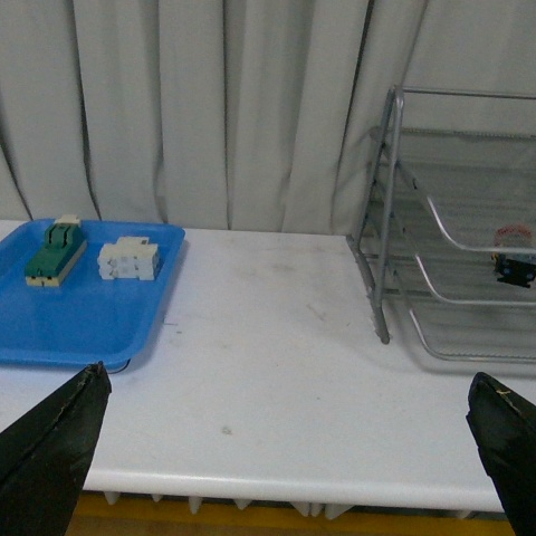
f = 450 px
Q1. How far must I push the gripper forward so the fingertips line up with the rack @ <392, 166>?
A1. 40.9 centimetres

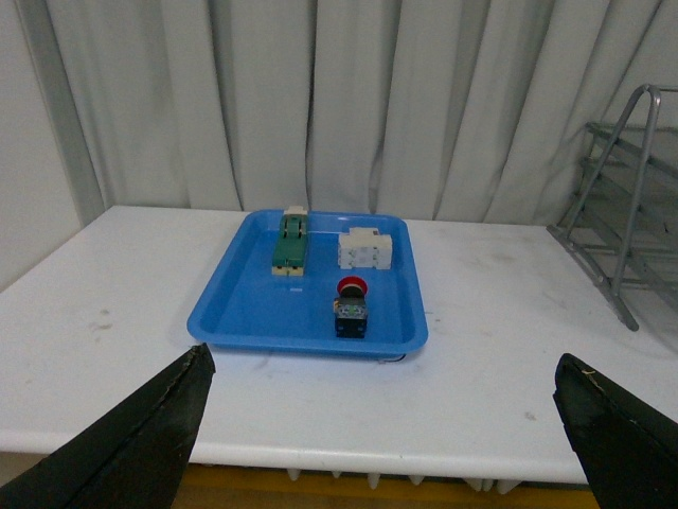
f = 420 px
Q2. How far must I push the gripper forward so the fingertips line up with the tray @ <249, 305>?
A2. 35.4 centimetres

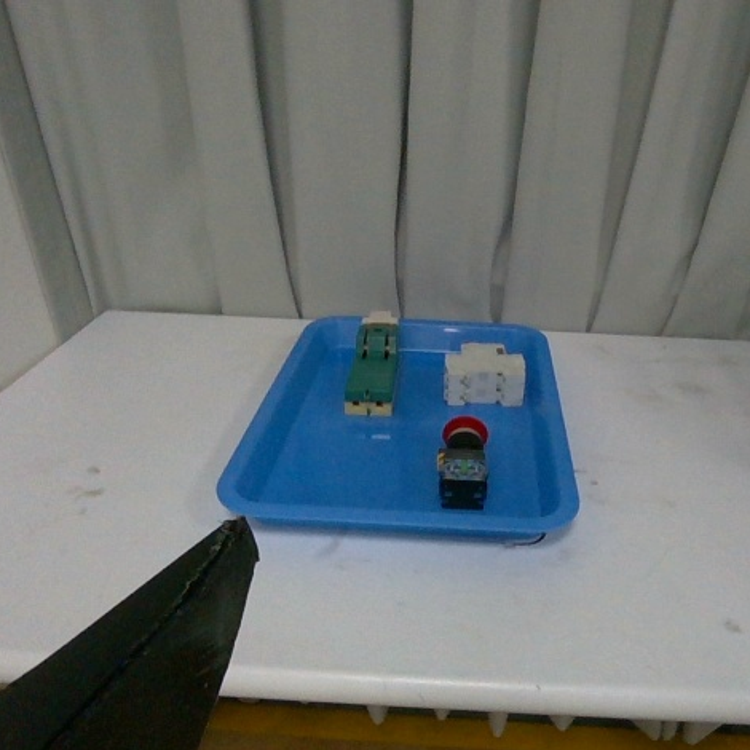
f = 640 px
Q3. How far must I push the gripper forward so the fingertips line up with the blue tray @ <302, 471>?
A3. 34.0 centimetres

